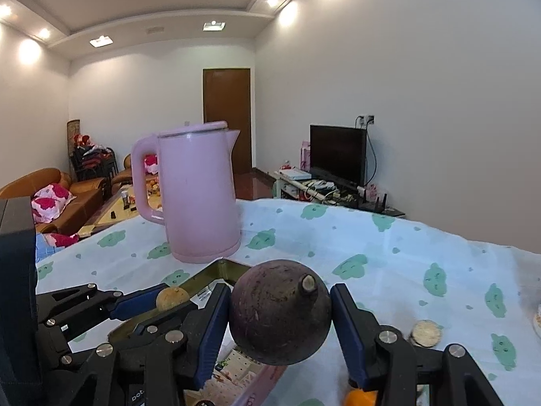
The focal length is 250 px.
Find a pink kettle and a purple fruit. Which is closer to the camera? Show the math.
Pink kettle: at (199, 214), depth: about 38.1 cm
Purple fruit: at (281, 304), depth: about 9.2 cm
Depths: 9.2 < 38.1
Closer to the camera: purple fruit
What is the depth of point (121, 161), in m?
3.493
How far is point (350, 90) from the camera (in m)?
1.788
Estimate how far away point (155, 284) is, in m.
0.343
